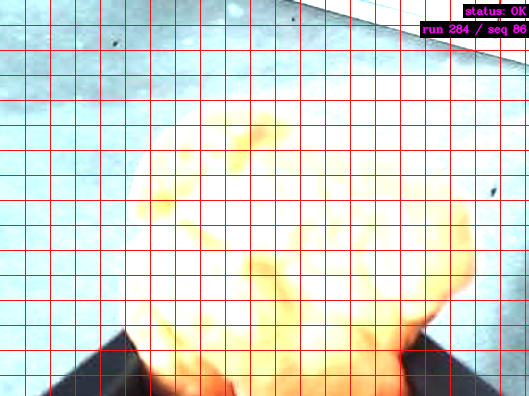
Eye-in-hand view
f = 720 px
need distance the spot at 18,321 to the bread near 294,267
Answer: 27.1 cm
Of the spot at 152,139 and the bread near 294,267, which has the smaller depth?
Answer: The bread near 294,267
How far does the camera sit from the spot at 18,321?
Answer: 33.7 cm
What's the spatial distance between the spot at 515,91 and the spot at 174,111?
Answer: 16.5 cm
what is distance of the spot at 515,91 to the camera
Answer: 33.4 cm
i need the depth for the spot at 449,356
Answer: 10.4 cm
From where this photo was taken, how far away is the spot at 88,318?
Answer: 33.1 cm
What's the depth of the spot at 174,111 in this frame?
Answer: 36.7 cm
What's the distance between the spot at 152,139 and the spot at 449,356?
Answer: 27.8 cm
